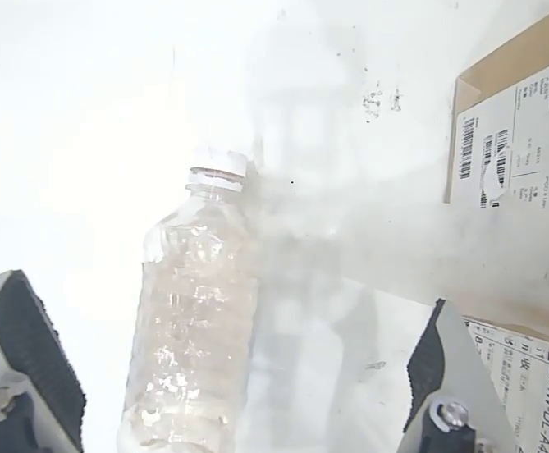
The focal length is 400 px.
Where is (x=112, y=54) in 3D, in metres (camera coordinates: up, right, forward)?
(0.101, -0.096, 0.236)

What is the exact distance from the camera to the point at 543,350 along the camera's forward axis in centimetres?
16.3

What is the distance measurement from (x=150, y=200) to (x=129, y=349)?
0.315 ft

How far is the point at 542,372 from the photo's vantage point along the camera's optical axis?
0.529ft

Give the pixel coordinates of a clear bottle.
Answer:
(183,356)

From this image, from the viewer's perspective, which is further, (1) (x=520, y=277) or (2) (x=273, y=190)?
(2) (x=273, y=190)

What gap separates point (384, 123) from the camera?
253 mm

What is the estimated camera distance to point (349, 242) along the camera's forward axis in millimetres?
252

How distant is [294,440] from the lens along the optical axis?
0.821 feet

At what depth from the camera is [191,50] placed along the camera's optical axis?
0.24 m

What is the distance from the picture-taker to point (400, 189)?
255mm

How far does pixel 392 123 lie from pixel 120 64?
16.6 centimetres

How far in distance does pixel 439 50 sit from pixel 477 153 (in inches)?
2.92

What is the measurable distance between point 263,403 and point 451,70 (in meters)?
0.24

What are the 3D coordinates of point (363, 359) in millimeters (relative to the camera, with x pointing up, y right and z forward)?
(-87, 59, 254)

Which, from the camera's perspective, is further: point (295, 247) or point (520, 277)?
point (295, 247)

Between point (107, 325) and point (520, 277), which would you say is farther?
point (107, 325)

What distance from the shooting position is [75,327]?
0.23 m
